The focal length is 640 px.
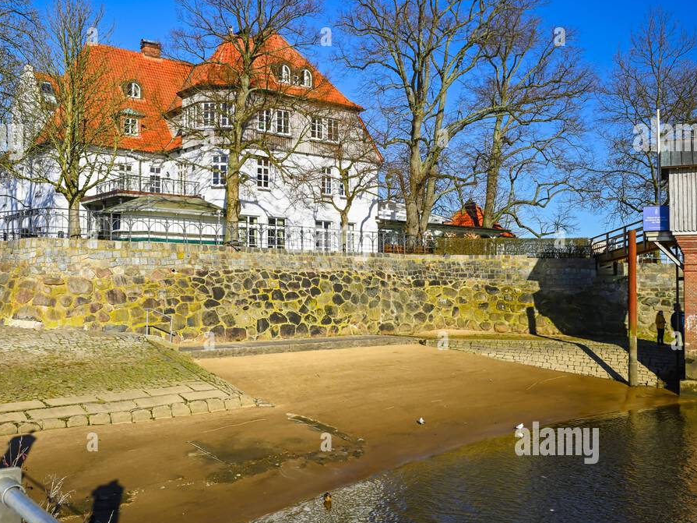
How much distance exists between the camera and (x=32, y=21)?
22904 mm

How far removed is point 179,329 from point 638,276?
19741mm

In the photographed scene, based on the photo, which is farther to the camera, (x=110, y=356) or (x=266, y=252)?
(x=266, y=252)

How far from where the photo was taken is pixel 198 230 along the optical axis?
30.8 m

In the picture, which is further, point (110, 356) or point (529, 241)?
point (529, 241)

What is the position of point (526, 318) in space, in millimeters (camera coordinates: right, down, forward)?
(7705, 2468, 28053)

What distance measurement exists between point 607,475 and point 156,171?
28.5 m

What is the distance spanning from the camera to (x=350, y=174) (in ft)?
123

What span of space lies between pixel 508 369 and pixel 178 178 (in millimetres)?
21662

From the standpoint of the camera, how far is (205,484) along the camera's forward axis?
894cm

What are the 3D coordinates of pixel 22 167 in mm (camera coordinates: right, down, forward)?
(-14192, -4097, 27596)

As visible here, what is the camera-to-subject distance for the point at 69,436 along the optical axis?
33.9 feet

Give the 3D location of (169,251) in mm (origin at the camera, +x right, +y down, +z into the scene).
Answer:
(-5843, -329, 20782)

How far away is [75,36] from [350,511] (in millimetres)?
20760

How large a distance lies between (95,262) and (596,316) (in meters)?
20.7

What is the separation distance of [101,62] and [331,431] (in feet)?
68.9

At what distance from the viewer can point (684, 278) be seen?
1862 centimetres

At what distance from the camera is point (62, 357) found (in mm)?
14512

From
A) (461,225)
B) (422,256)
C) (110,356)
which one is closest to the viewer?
(110,356)

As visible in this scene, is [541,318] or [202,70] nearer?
[541,318]

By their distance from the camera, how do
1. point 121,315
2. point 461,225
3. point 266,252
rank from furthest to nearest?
point 461,225 → point 266,252 → point 121,315

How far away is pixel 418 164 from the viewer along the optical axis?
31535mm

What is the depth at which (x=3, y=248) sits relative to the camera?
19.7 metres
